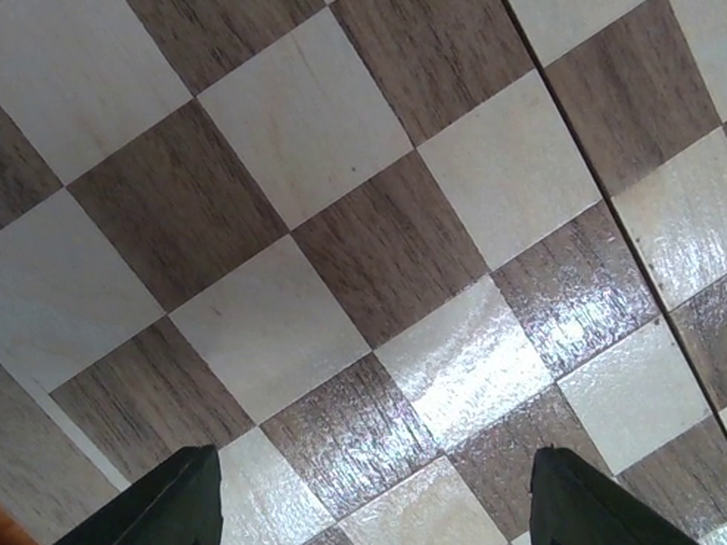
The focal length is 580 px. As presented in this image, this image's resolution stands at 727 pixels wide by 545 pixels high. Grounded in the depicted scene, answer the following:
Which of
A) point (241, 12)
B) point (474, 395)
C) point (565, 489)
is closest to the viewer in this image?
point (565, 489)

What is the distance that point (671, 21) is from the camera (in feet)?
0.370

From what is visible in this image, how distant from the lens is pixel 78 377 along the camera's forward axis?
117 mm

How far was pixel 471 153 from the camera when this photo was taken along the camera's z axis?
11.4 cm

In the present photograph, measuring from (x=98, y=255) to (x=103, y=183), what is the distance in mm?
14

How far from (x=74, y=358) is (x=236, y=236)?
41mm

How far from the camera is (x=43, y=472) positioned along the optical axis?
0.122 meters

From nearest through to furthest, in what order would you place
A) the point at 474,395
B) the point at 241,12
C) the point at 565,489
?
the point at 565,489 → the point at 241,12 → the point at 474,395

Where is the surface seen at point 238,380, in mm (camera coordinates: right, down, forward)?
(-26, 23, 120)

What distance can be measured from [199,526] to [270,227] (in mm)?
55

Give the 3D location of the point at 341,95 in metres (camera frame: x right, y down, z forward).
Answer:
(-0.004, -0.034, 0.109)

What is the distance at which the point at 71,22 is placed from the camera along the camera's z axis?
102 millimetres

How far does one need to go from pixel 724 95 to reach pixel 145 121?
116mm

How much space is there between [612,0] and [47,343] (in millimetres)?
130

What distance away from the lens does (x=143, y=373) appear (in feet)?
0.387

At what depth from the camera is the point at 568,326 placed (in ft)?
0.412

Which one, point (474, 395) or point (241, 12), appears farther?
point (474, 395)

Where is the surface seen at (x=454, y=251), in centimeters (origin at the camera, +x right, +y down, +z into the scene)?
(1.9, -0.4, 11.9)

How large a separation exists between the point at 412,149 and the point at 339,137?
1.4 cm

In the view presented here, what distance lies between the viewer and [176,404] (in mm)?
120

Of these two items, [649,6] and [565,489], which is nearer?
[565,489]

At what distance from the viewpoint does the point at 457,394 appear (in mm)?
126

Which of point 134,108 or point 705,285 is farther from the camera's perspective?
point 705,285
